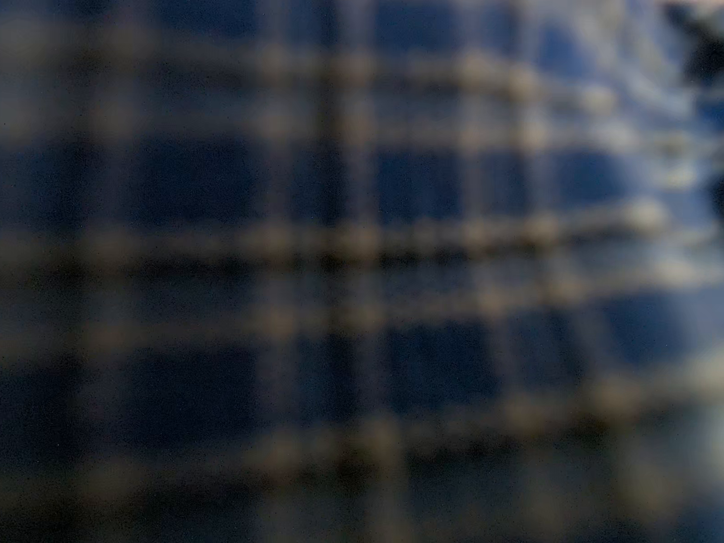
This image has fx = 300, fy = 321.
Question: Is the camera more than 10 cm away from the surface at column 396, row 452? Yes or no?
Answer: no

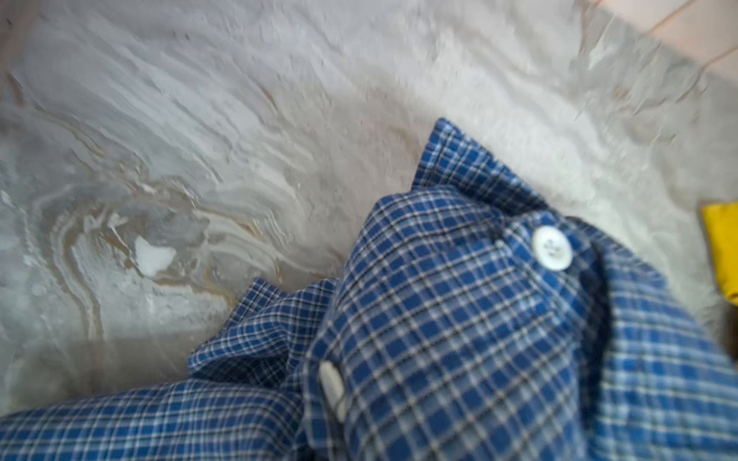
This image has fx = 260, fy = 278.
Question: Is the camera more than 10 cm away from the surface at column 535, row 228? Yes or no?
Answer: no

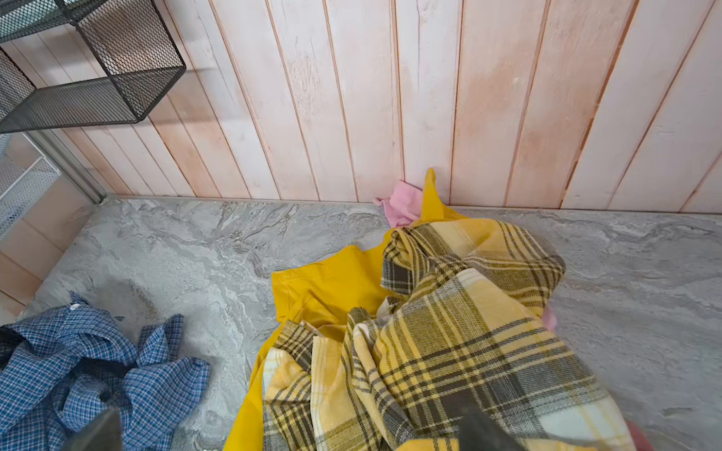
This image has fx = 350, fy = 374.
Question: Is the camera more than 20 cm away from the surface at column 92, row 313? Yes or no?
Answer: yes

